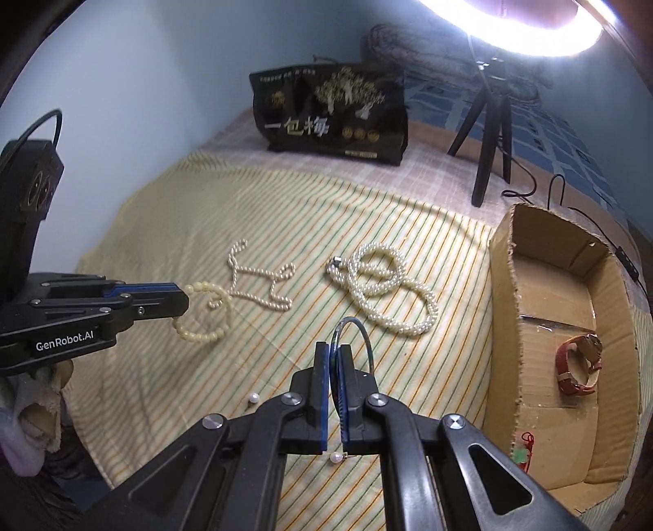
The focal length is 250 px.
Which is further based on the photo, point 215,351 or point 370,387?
point 215,351

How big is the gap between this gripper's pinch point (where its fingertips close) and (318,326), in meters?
0.079

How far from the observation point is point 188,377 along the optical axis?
194mm

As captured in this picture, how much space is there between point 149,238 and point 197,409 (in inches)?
10.35

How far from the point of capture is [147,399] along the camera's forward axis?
0.183m

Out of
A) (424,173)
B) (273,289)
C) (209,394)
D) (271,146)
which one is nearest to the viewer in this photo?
(209,394)

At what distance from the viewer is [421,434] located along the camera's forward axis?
0.066 metres

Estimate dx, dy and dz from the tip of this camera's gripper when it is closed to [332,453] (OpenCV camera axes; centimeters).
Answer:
(0.2, 8.4, 2.1)

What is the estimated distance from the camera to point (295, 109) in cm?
30.8

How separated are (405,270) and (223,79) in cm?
57.8

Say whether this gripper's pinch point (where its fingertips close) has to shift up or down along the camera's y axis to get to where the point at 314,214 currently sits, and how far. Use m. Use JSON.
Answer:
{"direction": "up", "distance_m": 0.116}

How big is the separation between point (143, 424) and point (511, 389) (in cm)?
30.7

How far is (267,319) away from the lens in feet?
0.710

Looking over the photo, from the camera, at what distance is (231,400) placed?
0.181m

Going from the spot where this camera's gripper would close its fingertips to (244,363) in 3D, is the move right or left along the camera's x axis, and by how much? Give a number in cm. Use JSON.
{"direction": "left", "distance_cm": 7.2}

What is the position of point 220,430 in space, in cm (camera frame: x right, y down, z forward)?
(-3.2, 4.4, 6.1)

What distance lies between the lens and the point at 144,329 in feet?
0.736

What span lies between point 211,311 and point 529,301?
31.3cm

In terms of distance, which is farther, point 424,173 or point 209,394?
point 424,173

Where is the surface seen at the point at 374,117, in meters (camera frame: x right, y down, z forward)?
(0.062, -0.221, 0.276)

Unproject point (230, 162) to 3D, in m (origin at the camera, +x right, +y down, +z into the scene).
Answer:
(-0.166, -0.208, 0.372)

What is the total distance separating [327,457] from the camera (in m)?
0.152

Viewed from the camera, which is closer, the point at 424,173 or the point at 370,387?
the point at 370,387

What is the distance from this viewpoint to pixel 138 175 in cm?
35.8

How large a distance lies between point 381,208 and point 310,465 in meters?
0.261

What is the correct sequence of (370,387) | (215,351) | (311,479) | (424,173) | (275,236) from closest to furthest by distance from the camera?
(370,387) → (311,479) → (215,351) → (275,236) → (424,173)

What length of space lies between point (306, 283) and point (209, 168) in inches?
12.12
